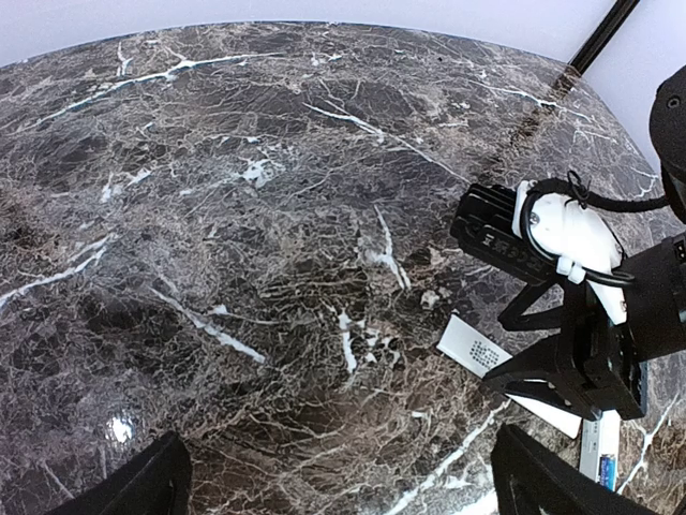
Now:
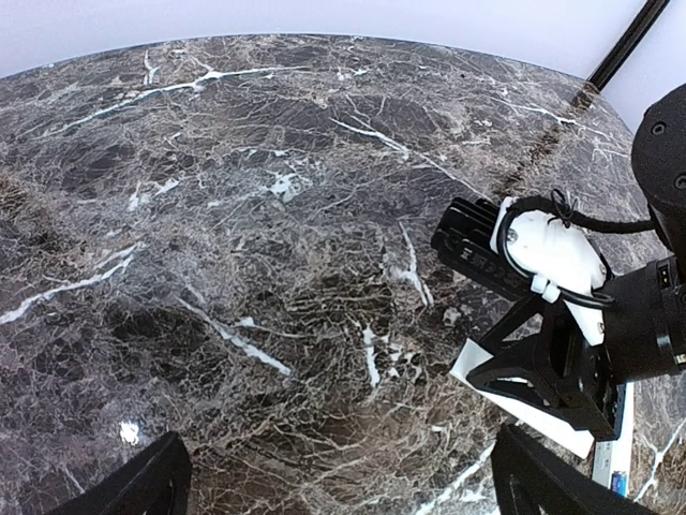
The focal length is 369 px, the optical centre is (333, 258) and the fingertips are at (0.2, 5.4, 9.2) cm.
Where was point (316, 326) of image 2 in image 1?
[290, 312]
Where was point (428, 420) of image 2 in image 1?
[407, 405]
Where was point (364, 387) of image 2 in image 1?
[341, 374]
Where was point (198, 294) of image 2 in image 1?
[171, 283]
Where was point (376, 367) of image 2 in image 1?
[353, 353]
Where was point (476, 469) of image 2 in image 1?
[459, 455]
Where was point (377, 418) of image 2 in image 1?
[355, 405]
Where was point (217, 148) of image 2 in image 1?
[189, 136]
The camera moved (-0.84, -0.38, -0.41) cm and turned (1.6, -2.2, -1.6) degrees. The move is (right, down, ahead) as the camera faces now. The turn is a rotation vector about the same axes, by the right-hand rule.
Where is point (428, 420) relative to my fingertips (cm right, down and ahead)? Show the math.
In image 1: (407, 405)
Lens distortion: too large to triangulate
Depth by eye ≈ 21.9 cm
Right of the camera ≈ 6.1 cm
Down from the camera ≈ 10.5 cm
From the fingertips = (right, down, depth) - fingertips = (6.1, 10.5, 21.9) - (0.2, 5.4, 9.2) = (5.9, 5.1, 12.7) cm
Between the fingers? no
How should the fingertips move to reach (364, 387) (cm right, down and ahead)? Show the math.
In image 1: (341, 374)
Lens distortion: too large to triangulate
Depth by eye ≈ 22.2 cm
Right of the camera ≈ 2.0 cm
Down from the camera ≈ 8.1 cm
From the fingertips = (right, down, depth) - fingertips = (2.0, 8.1, 22.2) - (0.2, 5.4, 9.2) = (1.8, 2.7, 13.0) cm
Between the fingers? no
